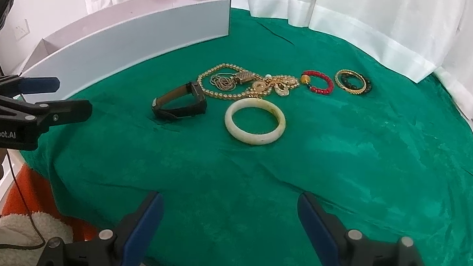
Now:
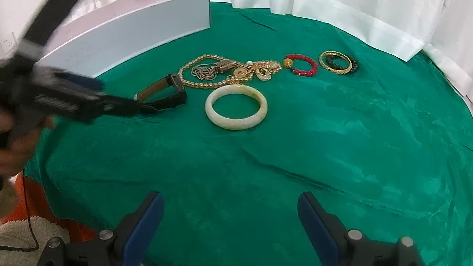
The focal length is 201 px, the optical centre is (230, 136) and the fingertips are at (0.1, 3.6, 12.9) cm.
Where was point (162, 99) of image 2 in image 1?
[182, 107]
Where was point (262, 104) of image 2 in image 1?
[281, 121]
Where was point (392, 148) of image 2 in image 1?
[399, 171]
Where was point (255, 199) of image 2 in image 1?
[271, 214]
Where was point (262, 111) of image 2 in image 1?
[280, 127]
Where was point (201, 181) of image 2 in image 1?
[219, 194]
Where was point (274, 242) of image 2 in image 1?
[287, 257]
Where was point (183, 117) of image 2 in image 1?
[202, 127]
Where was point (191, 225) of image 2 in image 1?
[208, 236]
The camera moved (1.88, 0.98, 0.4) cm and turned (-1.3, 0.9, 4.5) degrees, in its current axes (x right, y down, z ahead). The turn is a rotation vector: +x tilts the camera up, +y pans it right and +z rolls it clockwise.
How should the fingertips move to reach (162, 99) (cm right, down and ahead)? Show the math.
Same point in image 1: (182, 107)
Lens distortion: too large to triangulate
Depth by eye ≈ 24.5 cm
Right of the camera ≈ -8.8 cm
Down from the camera ≈ -4.8 cm
From the fingertips = (right, down, depth) - fingertips = (-8.8, -4.8, 24.5) - (0.1, 3.6, 12.9) = (-8.9, -8.4, 11.6) cm
Between the fingers? no
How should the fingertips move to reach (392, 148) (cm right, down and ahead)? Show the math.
Same point in image 1: (399, 171)
Lens distortion: too large to triangulate
Depth by eye ≈ 20.9 cm
Right of the camera ≈ 22.2 cm
Down from the camera ≈ 1.7 cm
From the fingertips = (right, down, depth) - fingertips = (22.2, 1.7, 20.9) - (0.1, 3.6, 12.9) = (22.1, -1.9, 8.0) cm
Between the fingers? no
